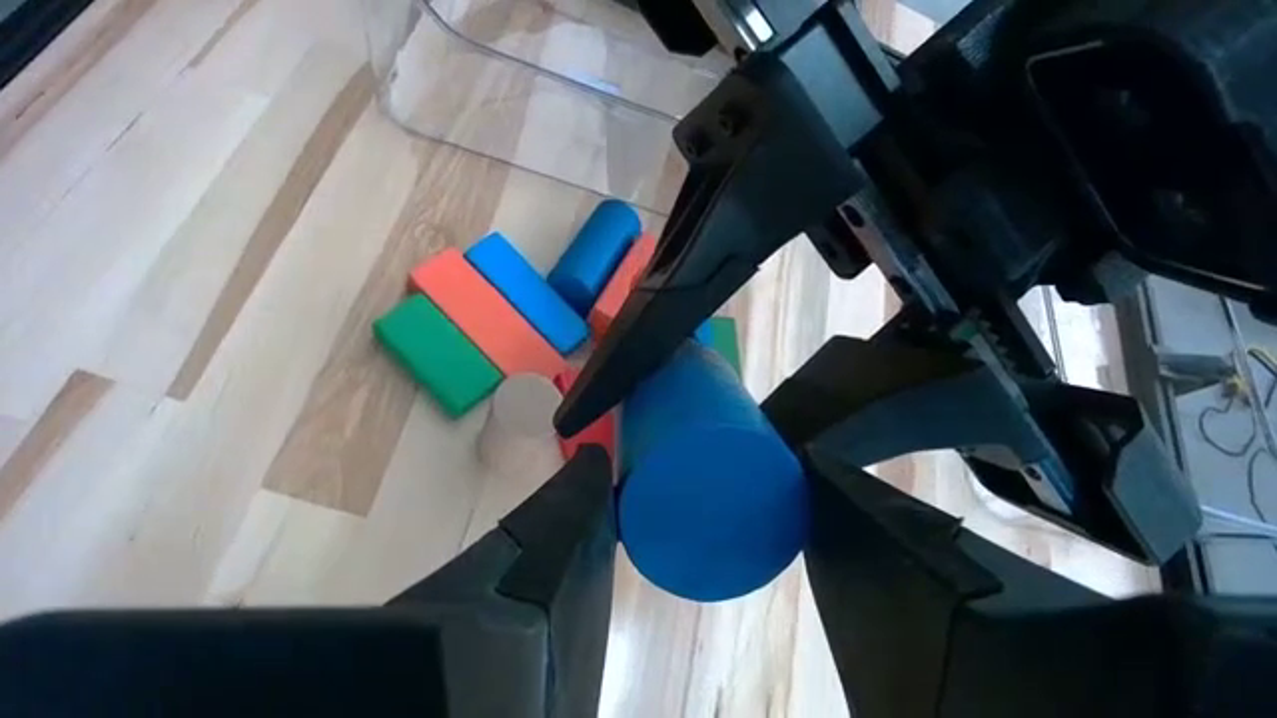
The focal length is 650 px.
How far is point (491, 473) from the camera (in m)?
0.314
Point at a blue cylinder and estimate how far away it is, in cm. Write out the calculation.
Location: (715, 515)
Opposite edges: (621, 538), (771, 429)
Size in pixels = √((771 − 621)² + (538 − 429)²) = 185 px
Physical size ≈ 2.8 cm
Distance = focal length × physical size / size in pixels = 650 × 2.8 / 185 = 9.8 cm
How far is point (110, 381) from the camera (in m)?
0.274
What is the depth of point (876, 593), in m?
0.079
